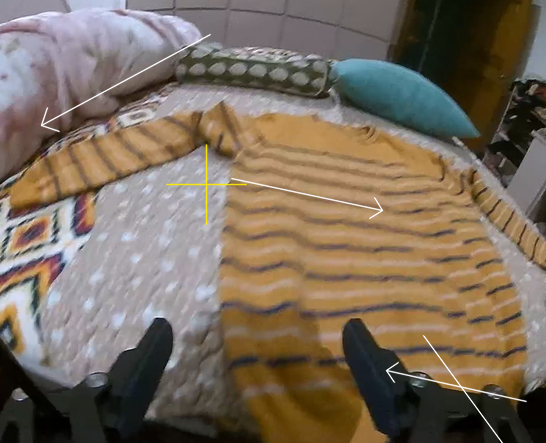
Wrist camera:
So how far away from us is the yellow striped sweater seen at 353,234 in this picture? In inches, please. 12.0
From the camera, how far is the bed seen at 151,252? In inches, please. 9.5
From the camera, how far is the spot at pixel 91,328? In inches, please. 6.8
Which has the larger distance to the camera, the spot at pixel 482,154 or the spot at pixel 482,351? spot at pixel 482,154
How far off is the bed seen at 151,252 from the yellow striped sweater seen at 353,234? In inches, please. 8.3
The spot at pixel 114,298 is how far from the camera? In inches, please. 7.7
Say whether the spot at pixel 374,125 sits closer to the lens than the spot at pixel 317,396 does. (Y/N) N
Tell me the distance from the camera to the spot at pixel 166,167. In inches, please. 14.2
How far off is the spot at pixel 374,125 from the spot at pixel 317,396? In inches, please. 24.9
